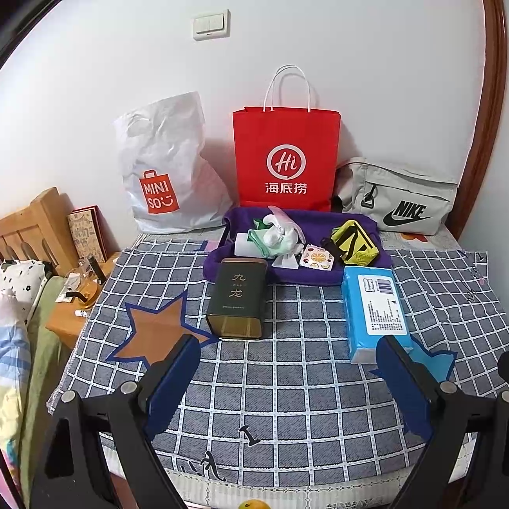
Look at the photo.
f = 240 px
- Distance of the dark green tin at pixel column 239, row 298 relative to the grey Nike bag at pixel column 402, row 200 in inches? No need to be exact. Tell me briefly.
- Roughly 18 inches.
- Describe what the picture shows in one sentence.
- A robot gripper reaches over a table with a checked cloth, holding a white Miniso bag, a red shopping bag, a grey Nike bag, a purple tray of small items, a dark green box and a blue and white box, with part of a bed to the left.
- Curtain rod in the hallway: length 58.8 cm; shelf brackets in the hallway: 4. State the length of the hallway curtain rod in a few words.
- 58.8 cm
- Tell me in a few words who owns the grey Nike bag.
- Can't tell from the photo.
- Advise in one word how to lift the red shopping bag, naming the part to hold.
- Handles
